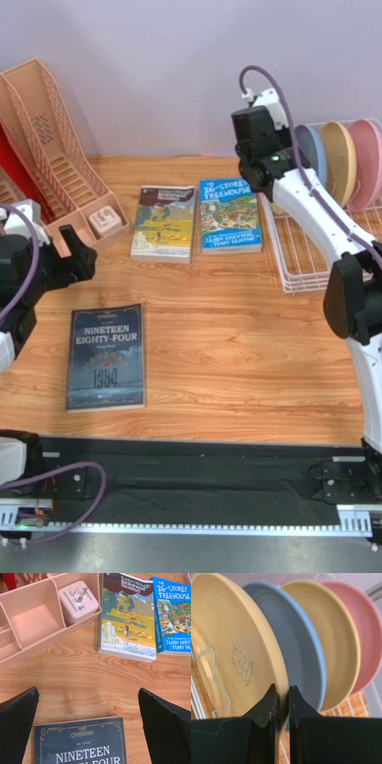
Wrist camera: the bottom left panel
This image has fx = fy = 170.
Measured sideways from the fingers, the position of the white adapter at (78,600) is 0.018 m to the left.
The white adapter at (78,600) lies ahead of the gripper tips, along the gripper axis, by 0.186 m.
